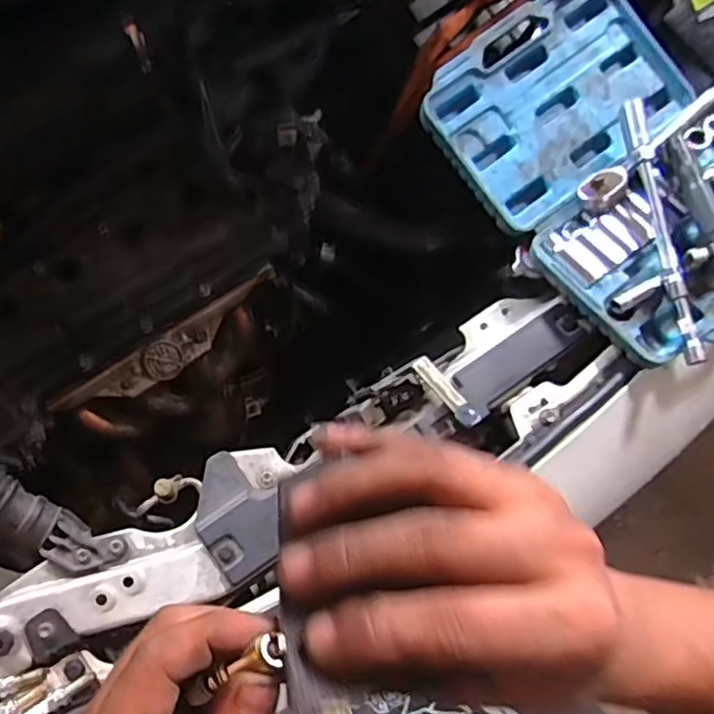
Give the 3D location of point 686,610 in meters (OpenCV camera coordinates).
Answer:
(0.136, 0.111, 0.293)

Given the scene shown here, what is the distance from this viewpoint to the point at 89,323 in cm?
68.1

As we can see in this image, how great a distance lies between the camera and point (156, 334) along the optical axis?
0.727 meters

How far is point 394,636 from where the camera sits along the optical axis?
0.183 metres

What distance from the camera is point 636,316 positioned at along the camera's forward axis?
69.9cm

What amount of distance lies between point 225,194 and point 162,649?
23.18 inches

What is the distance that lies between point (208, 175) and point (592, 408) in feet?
1.517

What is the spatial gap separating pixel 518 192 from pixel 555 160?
59 mm

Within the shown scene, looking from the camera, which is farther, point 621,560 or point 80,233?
point 621,560

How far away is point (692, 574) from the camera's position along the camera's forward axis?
1528 mm

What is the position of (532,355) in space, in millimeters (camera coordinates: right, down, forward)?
(169, 6, 709)

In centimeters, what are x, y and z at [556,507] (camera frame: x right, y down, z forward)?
(6.4, 5.2, 22.5)

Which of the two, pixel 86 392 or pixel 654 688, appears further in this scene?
pixel 86 392

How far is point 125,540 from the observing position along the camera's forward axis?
0.568 meters

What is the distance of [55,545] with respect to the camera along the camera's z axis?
0.550 meters

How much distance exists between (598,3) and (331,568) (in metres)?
0.770

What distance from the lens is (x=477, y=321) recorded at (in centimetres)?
74.5

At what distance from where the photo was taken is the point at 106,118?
26.17 inches

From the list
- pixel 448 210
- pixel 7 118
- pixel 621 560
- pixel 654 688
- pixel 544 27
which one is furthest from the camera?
pixel 621 560

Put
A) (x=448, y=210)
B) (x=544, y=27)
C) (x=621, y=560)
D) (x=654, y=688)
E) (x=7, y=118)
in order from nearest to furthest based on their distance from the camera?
(x=654, y=688)
(x=7, y=118)
(x=544, y=27)
(x=448, y=210)
(x=621, y=560)

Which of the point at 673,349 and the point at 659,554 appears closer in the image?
the point at 673,349

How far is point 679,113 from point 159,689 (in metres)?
0.774

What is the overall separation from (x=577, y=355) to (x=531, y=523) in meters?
0.534
